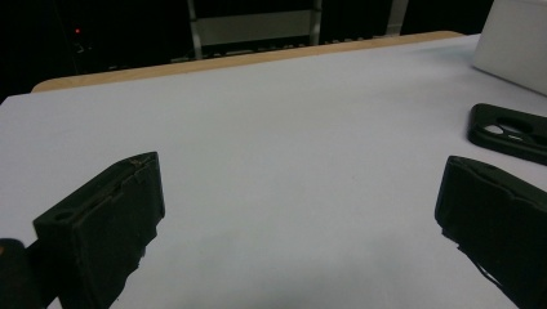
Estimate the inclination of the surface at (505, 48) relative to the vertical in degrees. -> 3 degrees
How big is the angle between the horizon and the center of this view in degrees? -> 39 degrees
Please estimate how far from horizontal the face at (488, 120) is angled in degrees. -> 1 degree
